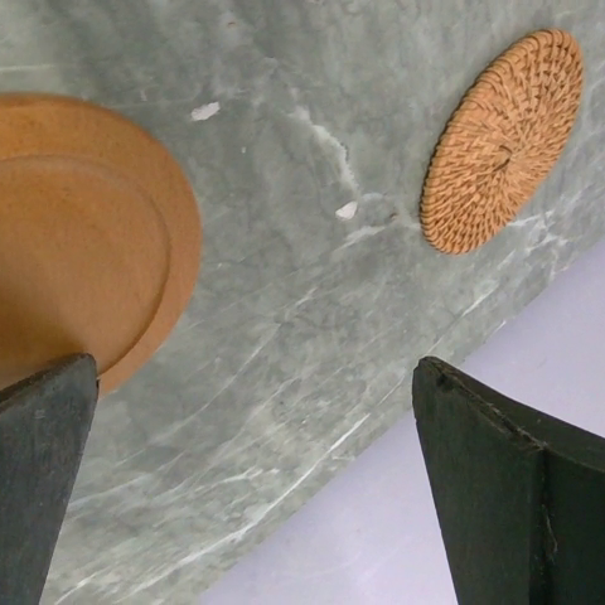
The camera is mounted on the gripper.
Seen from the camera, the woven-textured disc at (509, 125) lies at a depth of 22.0cm.
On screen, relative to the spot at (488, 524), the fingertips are higher.
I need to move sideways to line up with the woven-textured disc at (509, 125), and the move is 10.1cm right.
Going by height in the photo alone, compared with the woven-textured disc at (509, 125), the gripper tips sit lower.
